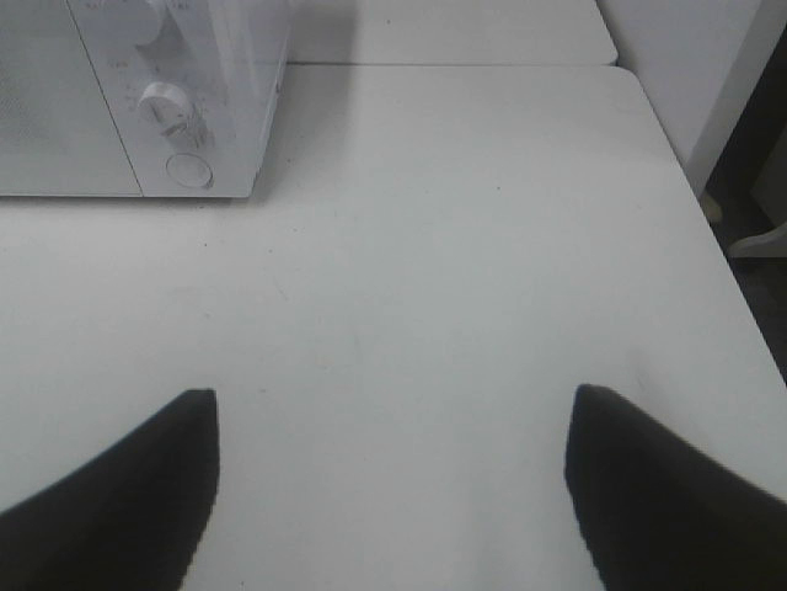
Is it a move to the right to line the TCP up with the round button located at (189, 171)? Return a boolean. false
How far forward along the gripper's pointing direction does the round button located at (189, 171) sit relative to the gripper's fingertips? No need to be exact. 409mm
